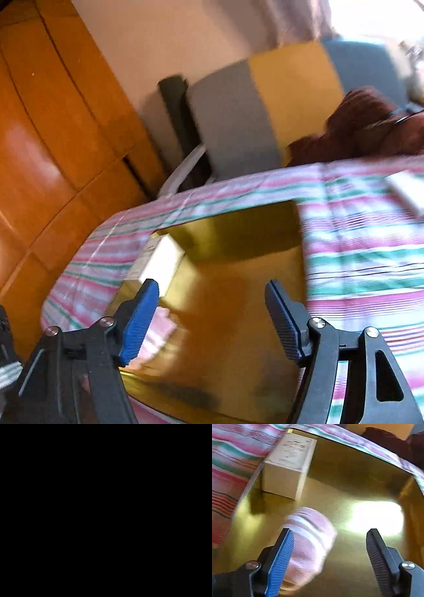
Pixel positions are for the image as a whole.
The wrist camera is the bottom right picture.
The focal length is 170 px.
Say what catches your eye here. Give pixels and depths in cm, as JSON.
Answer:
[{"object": "white carton", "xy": [289, 464], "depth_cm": 20.1}, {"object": "gold tin container", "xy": [361, 486], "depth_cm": 31.2}, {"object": "rolled pink sock", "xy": [308, 543], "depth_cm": 15.7}]

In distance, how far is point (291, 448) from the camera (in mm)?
223

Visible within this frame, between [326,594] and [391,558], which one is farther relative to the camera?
[326,594]

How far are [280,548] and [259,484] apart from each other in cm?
13.4

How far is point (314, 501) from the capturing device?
254 mm

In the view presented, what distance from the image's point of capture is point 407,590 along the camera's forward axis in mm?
63

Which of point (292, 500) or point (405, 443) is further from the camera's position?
point (405, 443)

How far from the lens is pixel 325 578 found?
7.40 inches

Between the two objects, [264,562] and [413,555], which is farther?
[413,555]

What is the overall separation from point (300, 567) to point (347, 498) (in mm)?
168

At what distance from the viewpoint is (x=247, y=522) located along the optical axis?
0.196 metres

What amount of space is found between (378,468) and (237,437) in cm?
28.5

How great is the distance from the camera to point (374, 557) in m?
0.100

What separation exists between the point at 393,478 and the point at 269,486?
24.5cm

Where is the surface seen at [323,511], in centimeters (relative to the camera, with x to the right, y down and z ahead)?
(0.7, 0.2, 24.7)

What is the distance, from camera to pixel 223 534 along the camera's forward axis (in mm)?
180

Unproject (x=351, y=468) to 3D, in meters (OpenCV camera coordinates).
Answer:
(0.065, -0.079, 0.316)

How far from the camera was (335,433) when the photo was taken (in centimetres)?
41.8
